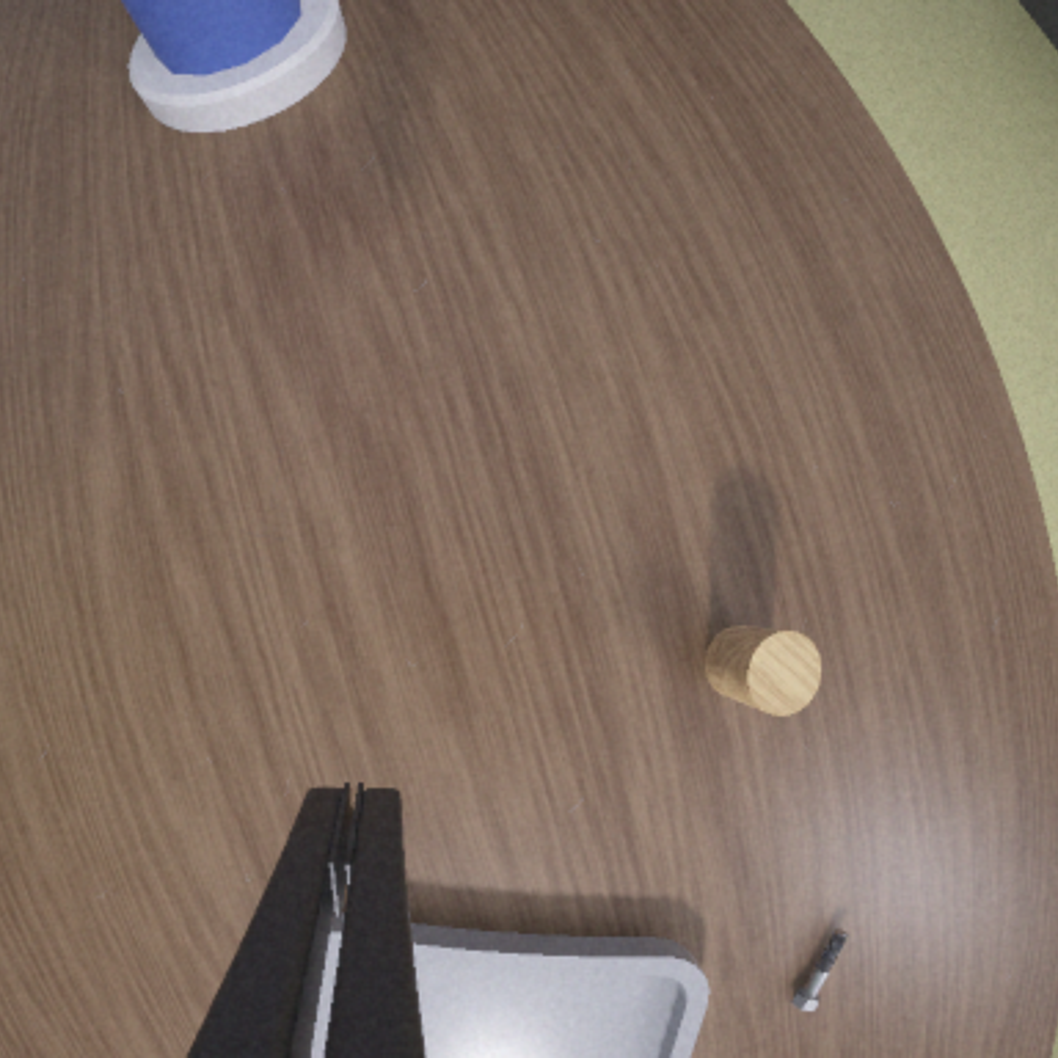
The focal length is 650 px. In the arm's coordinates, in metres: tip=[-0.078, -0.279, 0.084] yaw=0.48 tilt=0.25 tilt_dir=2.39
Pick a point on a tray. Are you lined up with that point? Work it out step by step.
Tray: at (544, 1004)
Where the gripper would land: (421, 695)
Error right in the image ≈ 0.037 m
Error up in the image ≈ -0.106 m
Image right, in the arm's axes = (cos(yaw), sin(yaw)) = (cos(0.48), sin(0.48)) = (0.887, 0.462)
Image up, in the arm's axes = (-sin(yaw), cos(yaw)) = (-0.462, 0.887)
Move = error right × image right + error up × image up = 0.037 × (0.887, 0.462) + (-0.106) × (-0.462, 0.887) = (0.082, -0.077) m
New position = tip + move = (-0.078, -0.279) + (0.082, -0.077) = (0.004, -0.356) m
Length of the move = √(0.082² + (-0.077)²) = 0.112 m
Lined up (within 0.02 m)? 0.112 ≥ 0.02, so no
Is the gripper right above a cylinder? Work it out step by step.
Cylinder: at (764, 668)
Where the gripper would land: (421, 695)
Error right in the image ≈ 0.090 m
Error up in the image ≈ 0.007 m
Image right, in the arm's axes = (cos(yaw), sin(yaw)) = (cos(0.48), sin(0.48)) = (0.887, 0.462)
Image up, in the arm's axes = (-sin(yaw), cos(yaw)) = (-0.462, 0.887)
Move = error right × image right + error up × image up = 0.090 × (0.887, 0.462) + 0.007 × (-0.462, 0.887) = (0.077, 0.048) m
New position = tip + move = (-0.078, -0.279) + (0.077, 0.048) = (-0.001, -0.231) m
Length of the move = √(0.077² + 0.048²) = 0.091 m
Lined up (within 0.02 m)? 0.091 ≥ 0.02, so no
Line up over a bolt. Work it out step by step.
Bolt: at (819, 971)
Where the gripper would land: (421, 695)
Error right in the image ≈ 0.134 m
Error up in the image ≈ -0.108 m
Image right, in the arm's axes = (cos(yaw), sin(yaw)) = (cos(0.48), sin(0.48)) = (0.887, 0.462)
Image up, in the arm's axes = (-sin(yaw), cos(yaw)) = (-0.462, 0.887)
Move = error right × image right + error up × image up = 0.134 × (0.887, 0.462) + (-0.108) × (-0.462, 0.887) = (0.169, -0.034) m
New position = tip + move = (-0.078, -0.279) + (0.169, -0.034) = (0.091, -0.313) m
Length of the move = √(0.169² + (-0.034)²) = 0.172 m
Lined up before the move (within 0.02 m)? 0.172 ≥ 0.02, so no
